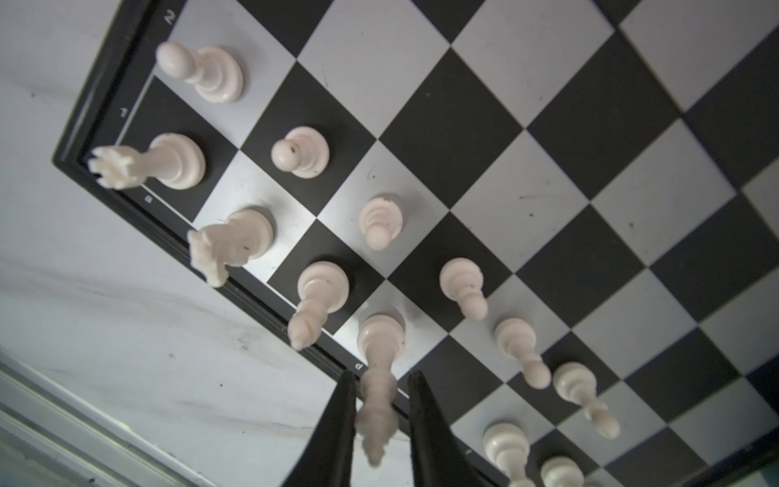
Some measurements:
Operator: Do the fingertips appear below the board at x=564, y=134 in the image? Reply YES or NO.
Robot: YES.
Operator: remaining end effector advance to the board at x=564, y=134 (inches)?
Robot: 1.4
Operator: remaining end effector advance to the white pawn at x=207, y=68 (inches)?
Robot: 1.3
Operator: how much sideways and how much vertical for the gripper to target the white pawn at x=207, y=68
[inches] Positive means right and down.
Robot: [-2.0, -3.6]
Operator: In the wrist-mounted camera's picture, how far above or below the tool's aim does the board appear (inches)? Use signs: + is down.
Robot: -2.9
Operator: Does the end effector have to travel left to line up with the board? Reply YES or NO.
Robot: NO.
